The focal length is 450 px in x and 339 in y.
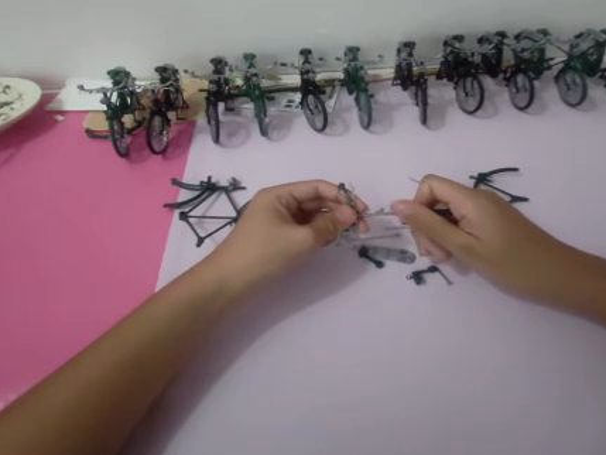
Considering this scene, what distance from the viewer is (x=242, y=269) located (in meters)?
0.323

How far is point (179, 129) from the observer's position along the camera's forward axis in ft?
1.848

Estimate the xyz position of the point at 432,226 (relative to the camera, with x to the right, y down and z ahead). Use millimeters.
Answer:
(95, -2, 333)

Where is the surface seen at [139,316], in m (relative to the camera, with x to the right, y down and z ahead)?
(-0.103, 0.071, 0.314)

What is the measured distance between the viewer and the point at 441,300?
0.363m

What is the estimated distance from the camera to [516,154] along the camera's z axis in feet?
1.588

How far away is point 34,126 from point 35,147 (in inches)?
2.38

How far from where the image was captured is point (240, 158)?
0.515 m

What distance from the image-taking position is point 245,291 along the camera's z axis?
1.088 ft

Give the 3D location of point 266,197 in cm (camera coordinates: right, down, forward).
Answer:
(-2.9, -3.1, 35.5)

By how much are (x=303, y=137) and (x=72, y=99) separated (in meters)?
0.377

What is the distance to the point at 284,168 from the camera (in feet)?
1.625

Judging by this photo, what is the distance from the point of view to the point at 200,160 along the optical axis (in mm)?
517

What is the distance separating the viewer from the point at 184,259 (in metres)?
0.419
